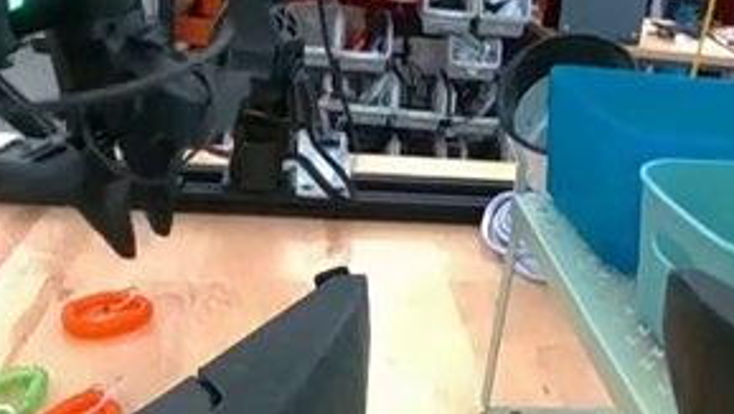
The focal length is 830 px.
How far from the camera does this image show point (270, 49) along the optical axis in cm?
66.9

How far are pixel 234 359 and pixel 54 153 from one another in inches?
16.23

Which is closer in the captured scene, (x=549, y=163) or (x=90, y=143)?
(x=549, y=163)

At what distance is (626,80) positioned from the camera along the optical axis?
17.12 inches

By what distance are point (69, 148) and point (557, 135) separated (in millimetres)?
265

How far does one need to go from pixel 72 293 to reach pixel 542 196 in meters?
0.340

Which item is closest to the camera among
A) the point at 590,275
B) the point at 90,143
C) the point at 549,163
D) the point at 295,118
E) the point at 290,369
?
the point at 290,369

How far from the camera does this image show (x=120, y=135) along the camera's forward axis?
19.25 inches

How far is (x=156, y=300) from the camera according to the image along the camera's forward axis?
1.925ft

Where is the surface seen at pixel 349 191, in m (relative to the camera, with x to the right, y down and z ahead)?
(-0.014, -0.015, 0.752)

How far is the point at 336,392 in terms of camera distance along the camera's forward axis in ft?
0.280

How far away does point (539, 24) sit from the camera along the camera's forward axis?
232.9 centimetres

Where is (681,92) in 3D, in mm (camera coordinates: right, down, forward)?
(175, -64, 440)

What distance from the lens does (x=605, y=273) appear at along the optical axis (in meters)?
0.360

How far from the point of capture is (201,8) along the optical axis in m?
2.743

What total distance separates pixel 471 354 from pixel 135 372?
0.211 metres

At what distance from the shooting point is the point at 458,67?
7.631ft

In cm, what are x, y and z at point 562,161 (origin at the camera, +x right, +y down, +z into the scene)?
(10.0, -2.4, 41.2)

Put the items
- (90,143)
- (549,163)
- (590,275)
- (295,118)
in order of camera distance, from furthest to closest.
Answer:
1. (295,118)
2. (90,143)
3. (549,163)
4. (590,275)

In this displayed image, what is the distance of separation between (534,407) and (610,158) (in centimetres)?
20.3

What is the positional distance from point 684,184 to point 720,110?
14.8 cm

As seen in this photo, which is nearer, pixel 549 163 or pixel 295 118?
pixel 549 163
